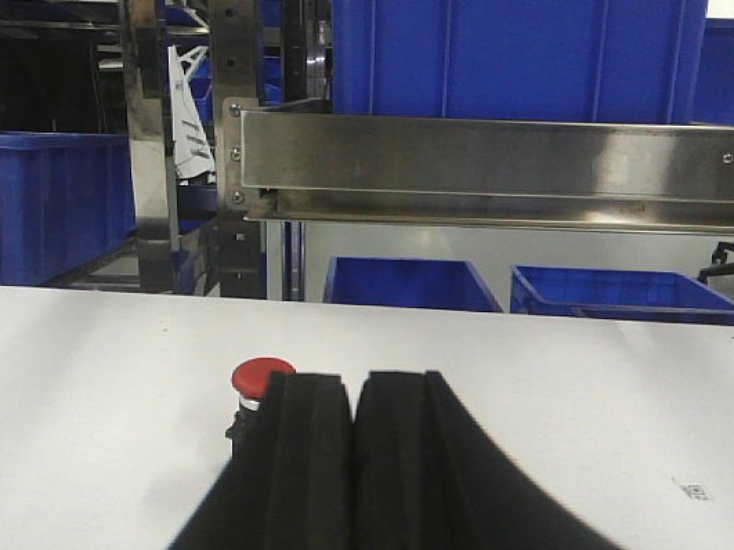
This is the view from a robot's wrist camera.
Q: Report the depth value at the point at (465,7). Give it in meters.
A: Approximately 0.60 m.
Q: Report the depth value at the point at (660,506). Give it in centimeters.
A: Approximately 41 cm.
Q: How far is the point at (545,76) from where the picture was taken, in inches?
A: Approximately 24 in.
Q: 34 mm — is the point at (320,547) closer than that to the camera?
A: No.
